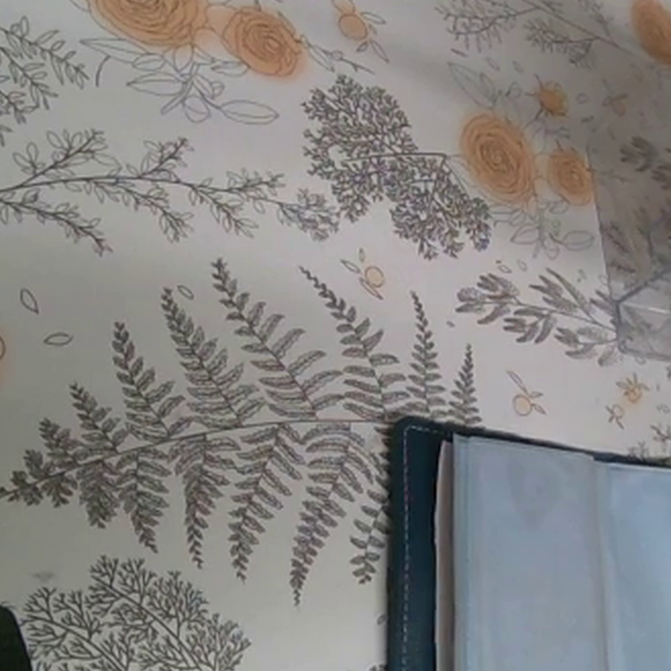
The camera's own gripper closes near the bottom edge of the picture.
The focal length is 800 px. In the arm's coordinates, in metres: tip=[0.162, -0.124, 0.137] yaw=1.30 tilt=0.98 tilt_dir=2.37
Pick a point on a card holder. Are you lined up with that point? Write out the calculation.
Card holder: pixel (417, 439)
Where the gripper would land if it went straight down: (107, 649)
Offset right in the picture ≈ 0.089 m
Offset up in the picture ≈ 0.062 m
Picture right, in the arm's axes = (cos(yaw), sin(yaw)) = (cos(1.30), sin(1.30)) = (0.267, 0.964)
Picture up, in the arm's axes = (-sin(yaw), cos(yaw)) = (-0.964, 0.267)
Move = offset right × picture right + offset up × picture up = 0.089 × (0.267, 0.964) + 0.062 × (-0.964, 0.267) = (-0.036, 0.102) m
Target = tip + move = (0.162, -0.124) + (-0.036, 0.102) = (0.126, -0.022) m
Distance to move = √((-0.036)² + 0.102²) = 0.108 m
Lined up (within 0.02 m)? 0.108 ≥ 0.02, so no
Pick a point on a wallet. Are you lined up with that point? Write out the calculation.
Wallet: pixel (580, 612)
Where the gripper would land if it went straight down: (107, 649)
Offset right in the picture ≈ 0.149 m
Offset up in the picture ≈ 0.009 m
Picture right, in the arm's axes = (cos(yaw), sin(yaw)) = (cos(1.30), sin(1.30)) = (0.267, 0.964)
Picture up, in the arm's axes = (-sin(yaw), cos(yaw)) = (-0.964, 0.267)
Move = offset right × picture right + offset up × picture up = 0.149 × (0.267, 0.964) + 0.009 × (-0.964, 0.267) = (0.031, 0.146) m
Target = tip + move = (0.162, -0.124) + (0.031, 0.146) = (0.193, 0.022) m
Distance to move = √(0.031² + 0.146²) = 0.149 m
Lined up (within 0.02 m)? 0.149 ≥ 0.02, so no
